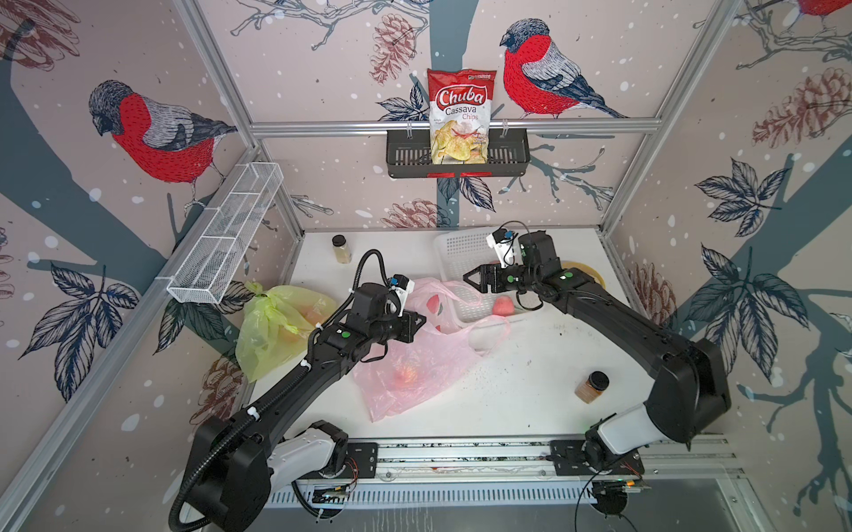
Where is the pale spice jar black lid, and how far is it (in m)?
(339, 240), 1.068 m
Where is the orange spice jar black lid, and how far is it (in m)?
(599, 381), 0.757 m
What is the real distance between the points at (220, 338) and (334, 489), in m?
0.470
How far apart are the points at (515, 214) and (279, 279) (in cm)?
90.7
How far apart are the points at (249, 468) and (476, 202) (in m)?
1.016
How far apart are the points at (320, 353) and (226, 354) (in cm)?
48.9
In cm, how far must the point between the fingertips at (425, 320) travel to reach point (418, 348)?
8.1
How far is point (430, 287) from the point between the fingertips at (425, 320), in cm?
10.2
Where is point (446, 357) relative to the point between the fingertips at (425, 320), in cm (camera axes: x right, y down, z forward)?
5.3, 9.7, 1.8
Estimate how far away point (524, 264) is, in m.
0.680
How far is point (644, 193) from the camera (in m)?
1.115
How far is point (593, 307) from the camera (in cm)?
54.5
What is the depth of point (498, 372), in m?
0.881
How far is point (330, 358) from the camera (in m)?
0.539
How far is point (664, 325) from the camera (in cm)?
97.6
